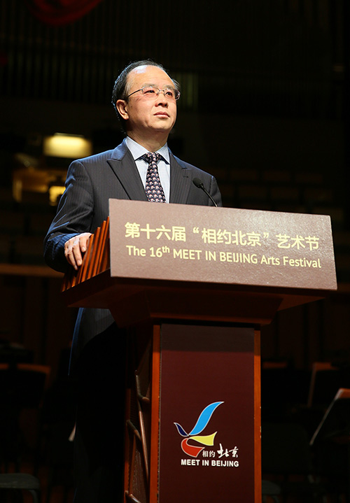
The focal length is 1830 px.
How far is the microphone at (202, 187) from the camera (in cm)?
543.8
